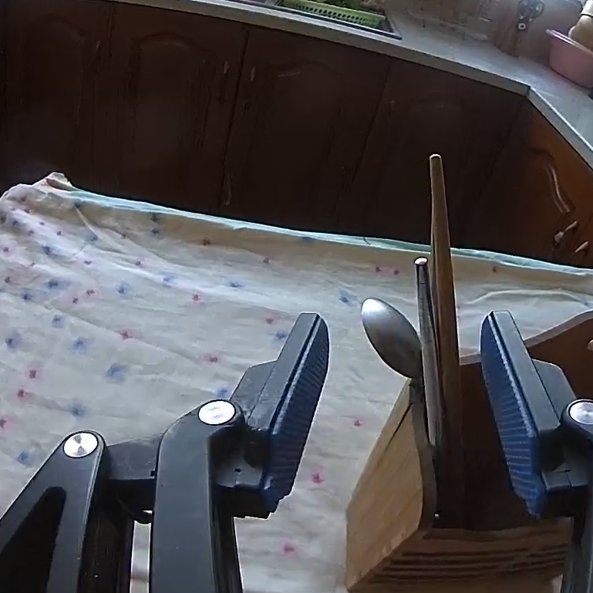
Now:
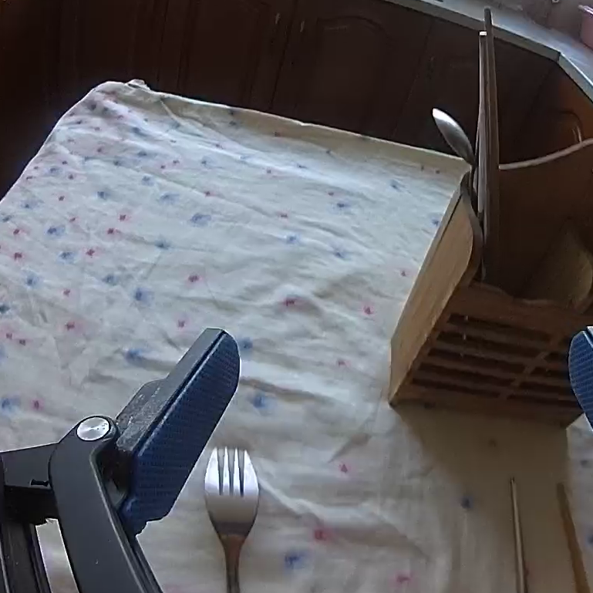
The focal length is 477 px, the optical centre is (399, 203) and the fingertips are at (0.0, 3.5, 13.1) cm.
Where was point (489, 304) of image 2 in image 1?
[449, 543]
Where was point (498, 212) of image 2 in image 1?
[459, 411]
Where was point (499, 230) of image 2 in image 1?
[461, 430]
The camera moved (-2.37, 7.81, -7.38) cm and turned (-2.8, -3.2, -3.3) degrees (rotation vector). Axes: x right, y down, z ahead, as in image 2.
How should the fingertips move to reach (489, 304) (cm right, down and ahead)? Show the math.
In image 1: (449, 543)
Lens distortion: too large to triangulate
Depth ≈ 23.1 cm
Right of the camera ≈ 4.5 cm
Down from the camera ≈ 5.1 cm
From the fingertips = (right, down, depth) − fingertips = (4.5, 5.1, 23.1) − (0.0, 3.5, 13.1) = (4.5, 1.6, 10.0) cm
Between the fingers? no
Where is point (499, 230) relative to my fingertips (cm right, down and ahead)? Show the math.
In image 1: (461, 430)
Lens distortion: too large to triangulate
Depth ≈ 27.4 cm
Right of the camera = (x − centre x) × depth ÷ focal length = (499 − 399) × 27.4 ÷ 477 = 5.7 cm
Down from the camera = (y − centre y) × depth ÷ focal length = (230 − 203) × 27.4 ÷ 477 = 1.6 cm
From the fingertips = (right, down, depth) − fingertips = (5.7, 1.6, 27.4) − (0.0, 3.5, 13.1) = (5.7, -1.9, 14.3) cm
Between the fingers? no
